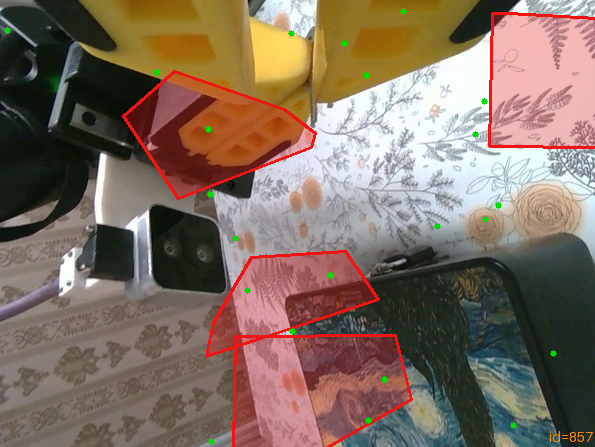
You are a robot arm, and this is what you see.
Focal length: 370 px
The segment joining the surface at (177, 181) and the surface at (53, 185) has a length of 7.3 cm.
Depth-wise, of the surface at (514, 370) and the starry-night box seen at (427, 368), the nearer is the surface at (514, 370).
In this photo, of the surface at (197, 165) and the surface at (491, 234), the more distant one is the surface at (491, 234).
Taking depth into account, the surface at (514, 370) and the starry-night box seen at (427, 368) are 5.7 cm apart.
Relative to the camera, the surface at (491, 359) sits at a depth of 19.5 cm.
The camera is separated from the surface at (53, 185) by 20.5 cm.
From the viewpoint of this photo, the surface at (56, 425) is 62.9 cm away.
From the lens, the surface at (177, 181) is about 19.9 cm away.
